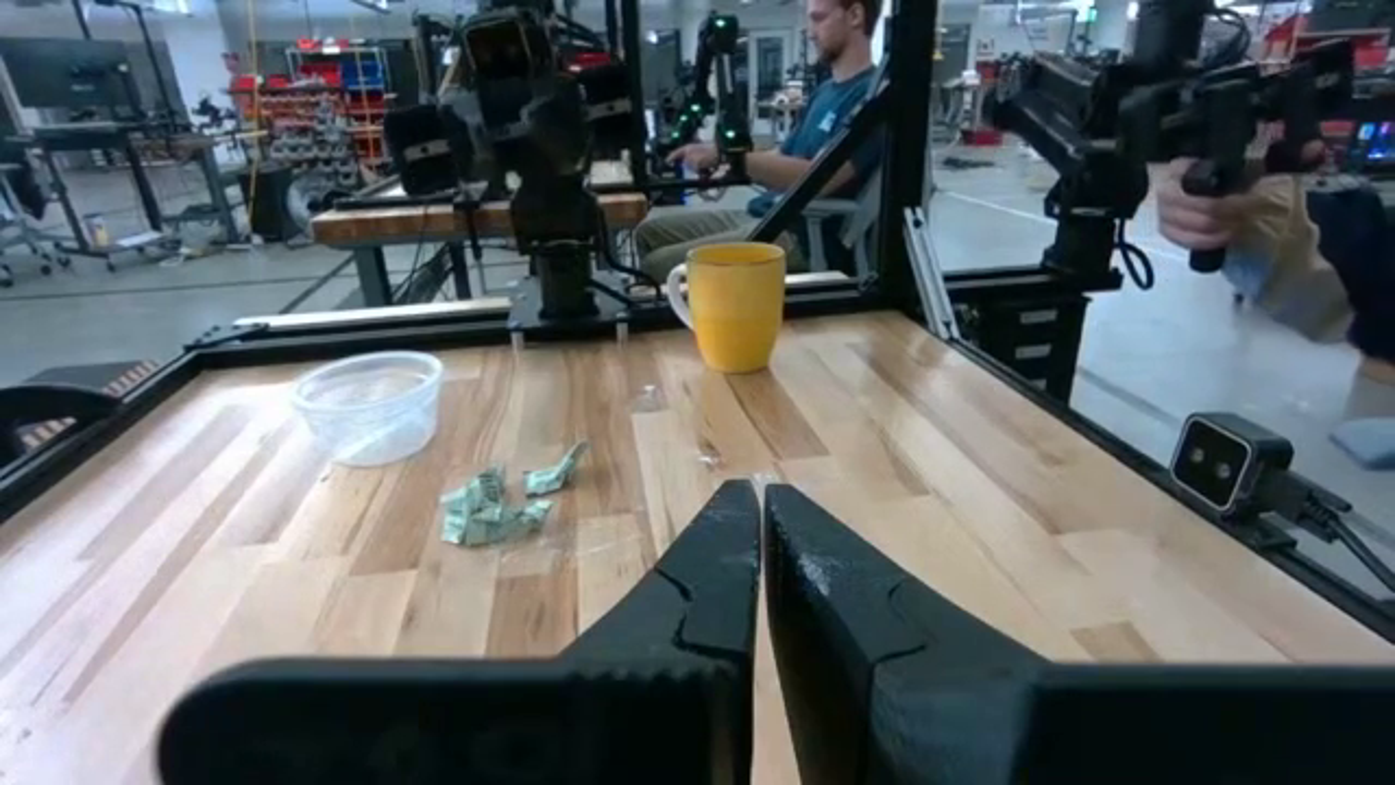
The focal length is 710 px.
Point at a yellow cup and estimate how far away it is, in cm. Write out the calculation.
Location: (729, 312)
Edge pixels: (726, 245), (726, 371)
Size in pixels = 371 - 245 = 126 px
Real size ≈ 11.3 cm
Distance = focal length * real size / size in pixels = 710 * 11.3 / 126 = 63.7 cm
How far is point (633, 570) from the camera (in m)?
0.384
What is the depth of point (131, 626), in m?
0.354
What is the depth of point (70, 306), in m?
3.632
